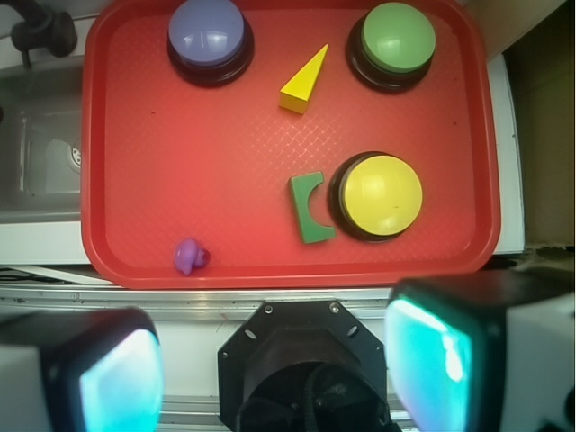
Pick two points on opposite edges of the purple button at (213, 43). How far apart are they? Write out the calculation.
Actual size ≈ 8.0 cm
Endpoints: (168, 43), (253, 43)
Size in pixels = 253 - 168 = 85 px
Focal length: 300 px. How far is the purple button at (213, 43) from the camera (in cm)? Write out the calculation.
Distance from the camera = focal length * actual size / size in pixels = 300 * 8.0 / 85 = 28.2 cm
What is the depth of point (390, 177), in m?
0.261
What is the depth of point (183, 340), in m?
0.283
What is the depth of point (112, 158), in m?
0.293
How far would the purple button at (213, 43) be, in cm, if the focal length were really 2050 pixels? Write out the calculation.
Distance from the camera = focal length * actual size / size in pixels = 2050 * 8.0 / 85 = 192.9 cm
